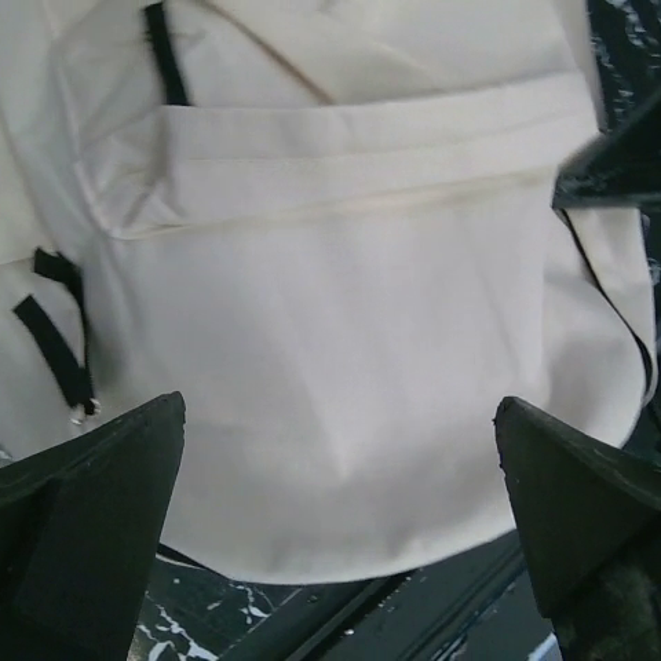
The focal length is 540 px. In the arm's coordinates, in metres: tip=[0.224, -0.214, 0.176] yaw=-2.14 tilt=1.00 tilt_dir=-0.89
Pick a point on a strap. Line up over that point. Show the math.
Strap: pixel (160, 30)
Going straight down, the gripper lands at: (250, 392)
Error right in the picture ≈ -0.041 m
Error up in the picture ≈ 0.149 m
Picture right, in the arm's axes = (cos(yaw), sin(yaw)) = (cos(-2.14), sin(-2.14)) = (-0.539, -0.842)
Picture up, in the arm's axes = (-sin(yaw), cos(yaw)) = (0.842, -0.539)
Move = error right × picture right + error up × picture up = -0.041 × (-0.539, -0.842) + 0.149 × (0.842, -0.539) = (0.148, -0.046) m
Goal = tip + move = (0.224, -0.214) + (0.148, -0.046) = (0.372, -0.260) m
Distance to move = √(0.148² + (-0.046)²) = 0.155 m
Lined up to begin with (within 0.02 m)? 0.155 ≥ 0.02, so no
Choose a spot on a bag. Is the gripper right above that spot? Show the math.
Bag: pixel (292, 193)
Going straight down, the gripper lands at: (250, 392)
Error right in the picture ≈ 0.014 m
Error up in the picture ≈ 0.085 m
Picture right, in the arm's axes = (cos(yaw), sin(yaw)) = (cos(-2.14), sin(-2.14)) = (-0.539, -0.842)
Picture up, in the arm's axes = (-sin(yaw), cos(yaw)) = (0.842, -0.539)
Move = error right × picture right + error up × picture up = 0.014 × (-0.539, -0.842) + 0.085 × (0.842, -0.539) = (0.064, -0.058) m
Goal = tip + move = (0.224, -0.214) + (0.064, -0.058) = (0.288, -0.272) m
Distance to move = √(0.064² + (-0.058)²) = 0.086 m
Lined up (within 0.02 m)? 0.086 ≥ 0.02, so no
